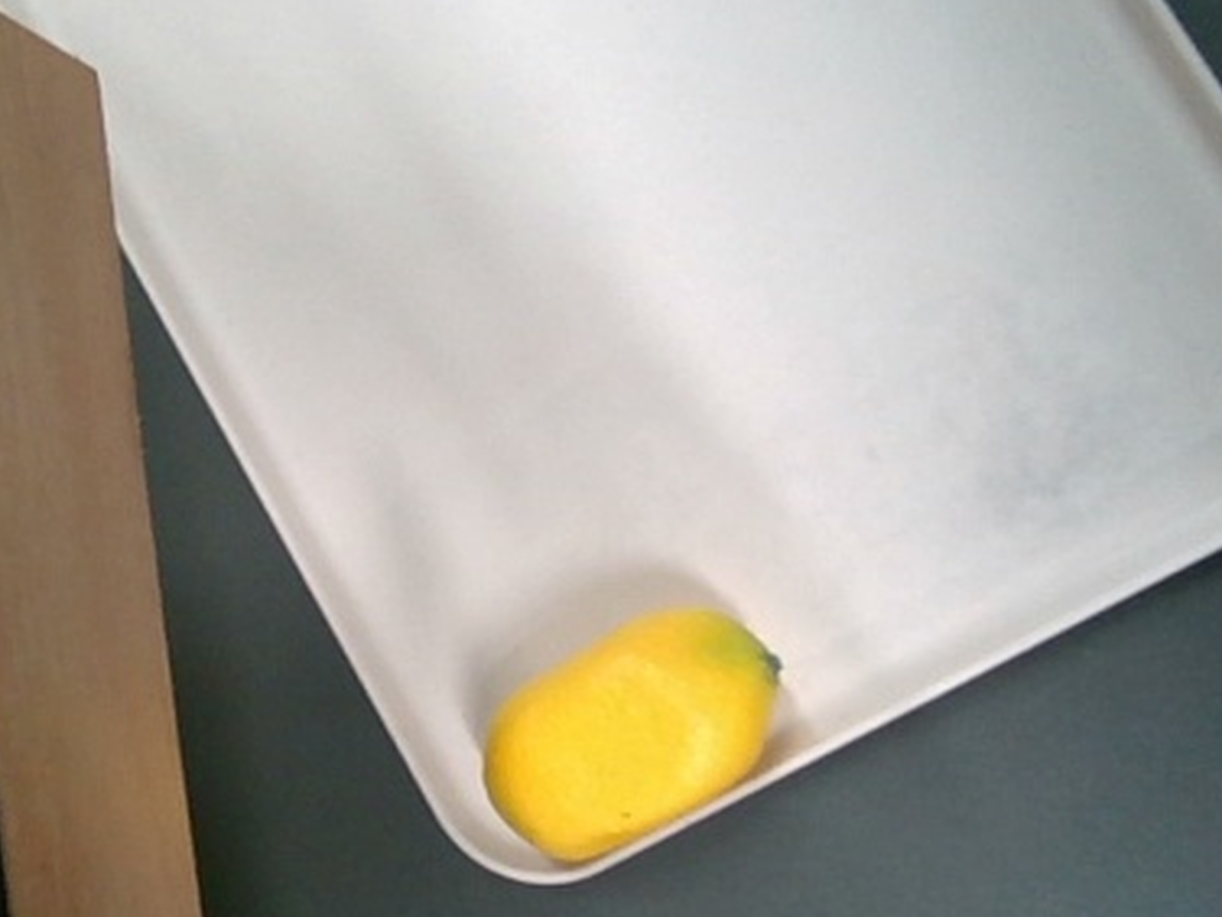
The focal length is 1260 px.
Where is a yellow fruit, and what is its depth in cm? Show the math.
Pixel: (622, 739)
Edges: (503, 811), (768, 652)
Size in pixels = sqrt((768 - 503)**2 + (811 - 652)**2) = 309 px
Actual size ~ 7.9 cm
Depth = focal length * actual size / size in pixels = 1260 * 7.9 / 309 = 32.2 cm
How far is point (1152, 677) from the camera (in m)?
0.319
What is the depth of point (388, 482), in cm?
36.9
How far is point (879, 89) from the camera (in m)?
0.326
